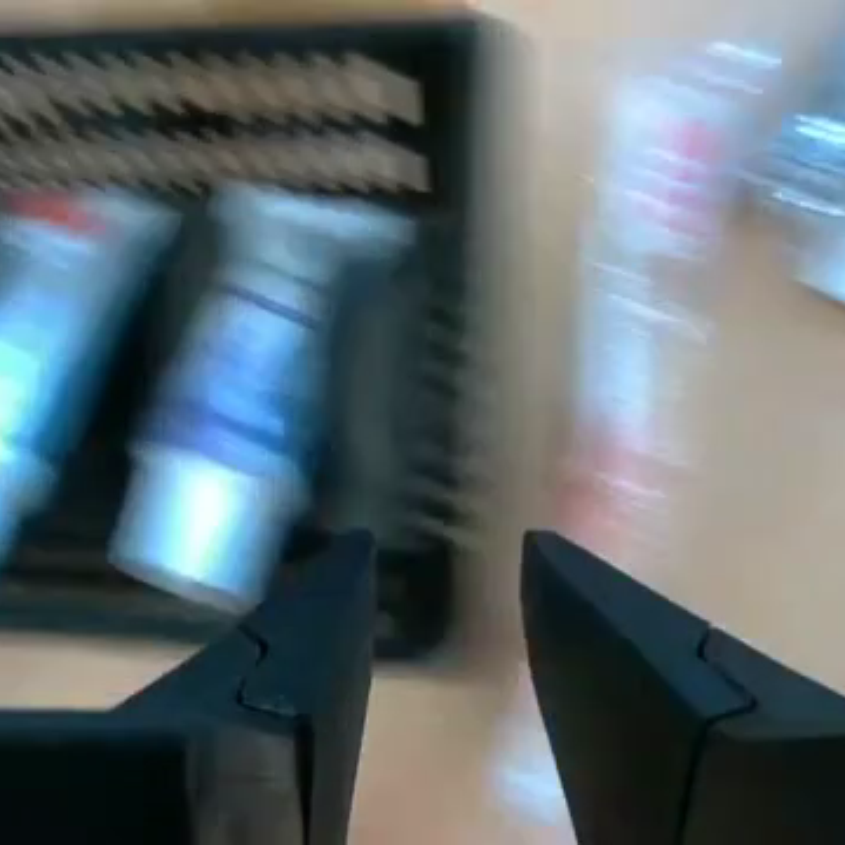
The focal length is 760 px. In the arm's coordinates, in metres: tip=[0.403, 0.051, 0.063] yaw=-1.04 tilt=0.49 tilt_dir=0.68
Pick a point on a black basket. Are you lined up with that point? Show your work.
Black basket: at (88, 116)
Where the gripper would land: (445, 555)
Error right in the picture ≈ -0.074 m
Error up in the picture ≈ 0.092 m
Picture right, in the arm's axes = (cos(yaw), sin(yaw)) = (cos(-1.04), sin(-1.04)) = (0.506, -0.862)
Picture up, in the arm's axes = (-sin(yaw), cos(yaw)) = (0.862, 0.506)
Move = error right × picture right + error up × picture up = -0.074 × (0.506, -0.862) + 0.092 × (0.862, 0.506) = (0.042, 0.110) m
Target = tip + move = (0.403, 0.051) + (0.042, 0.110) = (0.445, 0.161) m
Length of the move = √(0.042² + 0.110²) = 0.118 m
Lined up (within 0.02 m)? 0.118 ≥ 0.02, so no
